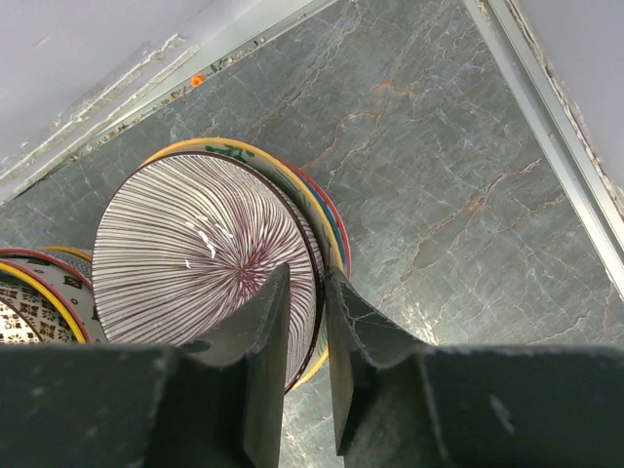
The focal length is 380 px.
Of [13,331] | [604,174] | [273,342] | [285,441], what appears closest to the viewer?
[273,342]

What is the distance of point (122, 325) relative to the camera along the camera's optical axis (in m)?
0.177

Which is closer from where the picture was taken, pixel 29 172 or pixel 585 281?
pixel 585 281

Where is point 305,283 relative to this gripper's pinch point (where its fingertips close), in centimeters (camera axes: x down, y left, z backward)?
(0.3, 0.1, -1.0)

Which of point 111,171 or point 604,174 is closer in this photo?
point 604,174

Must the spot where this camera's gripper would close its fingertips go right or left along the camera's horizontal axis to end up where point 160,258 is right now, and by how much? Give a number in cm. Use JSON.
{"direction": "left", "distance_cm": 7.1}

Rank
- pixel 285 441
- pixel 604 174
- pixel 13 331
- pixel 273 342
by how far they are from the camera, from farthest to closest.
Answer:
pixel 285 441, pixel 604 174, pixel 13 331, pixel 273 342

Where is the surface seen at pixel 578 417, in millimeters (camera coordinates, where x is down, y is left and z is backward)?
(15, -22, -31)

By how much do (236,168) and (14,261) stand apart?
13.1 cm

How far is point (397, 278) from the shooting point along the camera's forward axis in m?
0.261

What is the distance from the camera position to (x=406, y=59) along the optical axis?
255 mm

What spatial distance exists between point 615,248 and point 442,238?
0.109 m

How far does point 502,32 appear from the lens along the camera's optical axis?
0.248 metres

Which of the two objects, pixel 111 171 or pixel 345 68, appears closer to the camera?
pixel 345 68

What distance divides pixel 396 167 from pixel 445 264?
0.074m

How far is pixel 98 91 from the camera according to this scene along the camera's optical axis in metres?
0.263

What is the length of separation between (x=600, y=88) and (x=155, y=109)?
289 millimetres

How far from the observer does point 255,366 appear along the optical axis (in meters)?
0.067

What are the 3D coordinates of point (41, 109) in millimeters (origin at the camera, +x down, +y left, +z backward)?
(-83, 179, -249)

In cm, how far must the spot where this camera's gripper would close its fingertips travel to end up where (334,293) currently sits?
3.6

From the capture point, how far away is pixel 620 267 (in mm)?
242

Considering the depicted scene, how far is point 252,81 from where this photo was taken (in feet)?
0.884

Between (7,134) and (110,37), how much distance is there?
3.92 inches

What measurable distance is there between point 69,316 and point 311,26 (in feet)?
0.764

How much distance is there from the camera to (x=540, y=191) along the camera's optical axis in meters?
0.247

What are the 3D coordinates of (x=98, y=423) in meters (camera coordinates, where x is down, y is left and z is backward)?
(0.015, 0.017, -0.031)

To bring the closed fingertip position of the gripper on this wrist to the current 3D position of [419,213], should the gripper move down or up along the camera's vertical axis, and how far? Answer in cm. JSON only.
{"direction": "up", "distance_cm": 3.2}
